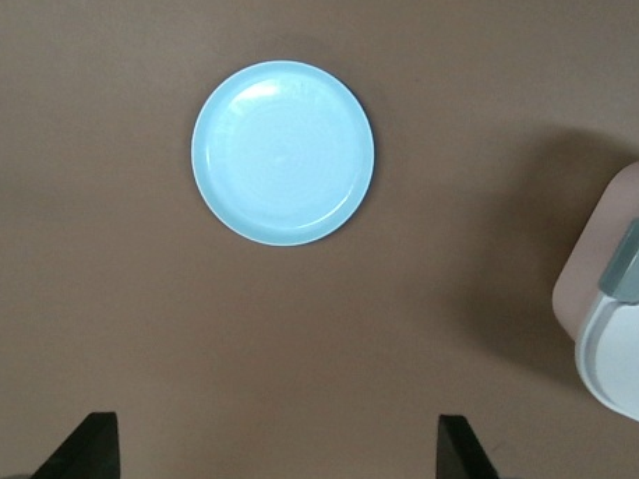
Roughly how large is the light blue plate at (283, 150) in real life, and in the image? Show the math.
Real span: about 18.5 cm
Opposite edges: (282, 62), (282, 245)
Span in pixels = 245 - 62 = 183 px
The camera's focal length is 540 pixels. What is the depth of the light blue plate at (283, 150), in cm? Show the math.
Distance = focal length * real span / span in pixels = 540 * 18.5 / 183 = 54.6 cm
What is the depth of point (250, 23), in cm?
53.9
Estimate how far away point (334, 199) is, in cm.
56.3
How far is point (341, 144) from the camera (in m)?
0.551
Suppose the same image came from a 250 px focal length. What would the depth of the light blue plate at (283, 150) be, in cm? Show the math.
Distance = focal length * real span / span in pixels = 250 * 18.5 / 183 = 25.3 cm
